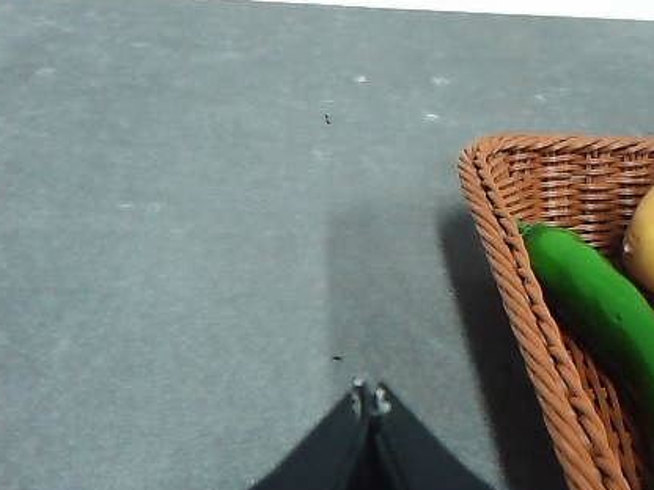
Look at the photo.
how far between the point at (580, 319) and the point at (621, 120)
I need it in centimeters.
About 29.5cm.
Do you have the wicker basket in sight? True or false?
True.
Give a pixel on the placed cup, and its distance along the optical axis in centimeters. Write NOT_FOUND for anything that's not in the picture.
NOT_FOUND
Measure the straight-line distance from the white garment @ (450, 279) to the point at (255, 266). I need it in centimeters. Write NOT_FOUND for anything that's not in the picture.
NOT_FOUND
